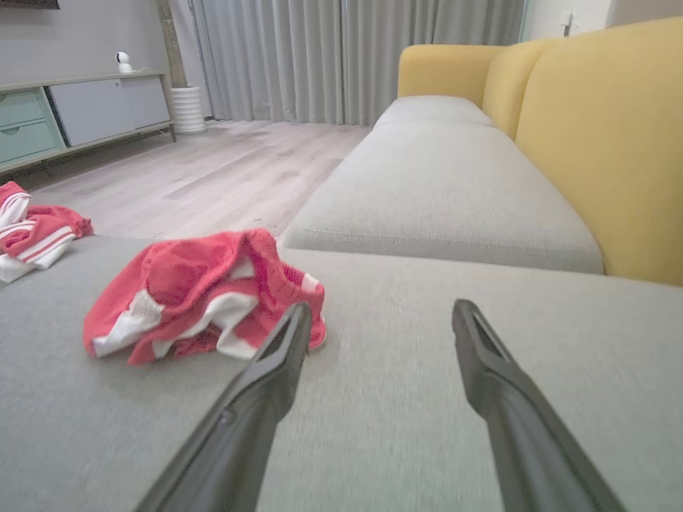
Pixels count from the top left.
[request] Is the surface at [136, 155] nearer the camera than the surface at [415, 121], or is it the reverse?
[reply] The surface at [415, 121].
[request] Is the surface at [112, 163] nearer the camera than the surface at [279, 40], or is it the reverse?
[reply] The surface at [112, 163].
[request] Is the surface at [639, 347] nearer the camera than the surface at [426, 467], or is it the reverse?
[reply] The surface at [426, 467].
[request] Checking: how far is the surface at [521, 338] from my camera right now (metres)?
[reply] Approximately 0.28 meters.
